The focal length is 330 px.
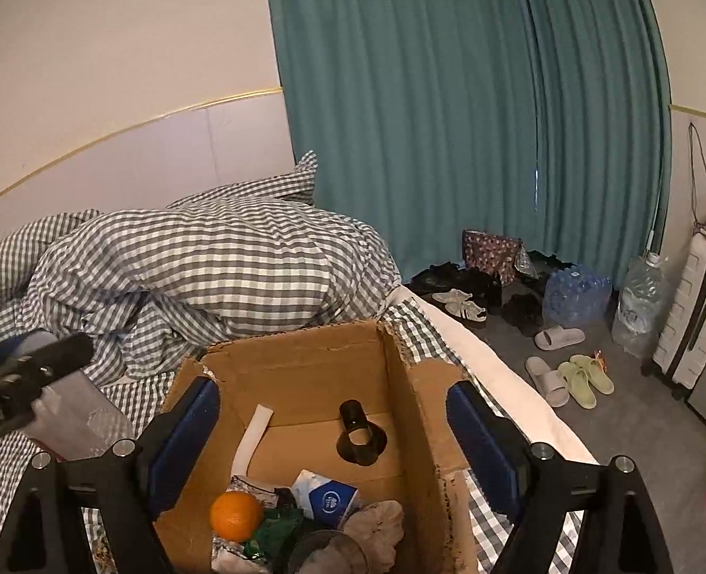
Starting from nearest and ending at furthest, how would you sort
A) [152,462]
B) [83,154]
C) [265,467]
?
[152,462] < [265,467] < [83,154]

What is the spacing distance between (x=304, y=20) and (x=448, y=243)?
1.445m

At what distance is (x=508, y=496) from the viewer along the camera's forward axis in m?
0.069

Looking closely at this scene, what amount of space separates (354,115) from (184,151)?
2.554ft

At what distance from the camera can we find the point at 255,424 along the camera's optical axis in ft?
1.287

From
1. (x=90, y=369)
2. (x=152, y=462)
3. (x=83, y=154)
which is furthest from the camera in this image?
(x=83, y=154)

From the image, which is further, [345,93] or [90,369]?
[345,93]

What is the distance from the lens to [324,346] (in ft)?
1.211

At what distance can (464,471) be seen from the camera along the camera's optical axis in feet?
0.599

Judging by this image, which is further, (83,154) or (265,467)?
(83,154)

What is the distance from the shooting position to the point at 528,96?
1.564 meters

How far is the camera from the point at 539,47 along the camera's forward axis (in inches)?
54.31

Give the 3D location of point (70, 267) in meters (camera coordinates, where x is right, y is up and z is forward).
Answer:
(-0.504, 0.037, 0.423)

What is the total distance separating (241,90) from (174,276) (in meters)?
1.117

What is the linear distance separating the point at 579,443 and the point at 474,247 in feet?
5.543

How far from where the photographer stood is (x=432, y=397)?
0.773 feet

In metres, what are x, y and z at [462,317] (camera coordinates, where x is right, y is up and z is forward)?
(0.542, -0.147, 1.558)

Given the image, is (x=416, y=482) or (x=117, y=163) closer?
(x=416, y=482)

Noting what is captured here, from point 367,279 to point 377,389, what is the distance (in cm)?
17.7

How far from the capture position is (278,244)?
0.435m

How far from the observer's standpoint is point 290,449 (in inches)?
14.86

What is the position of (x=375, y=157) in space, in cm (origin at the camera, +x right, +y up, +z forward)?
(11.2, 61.4, 147.6)

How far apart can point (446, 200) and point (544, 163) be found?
796 mm
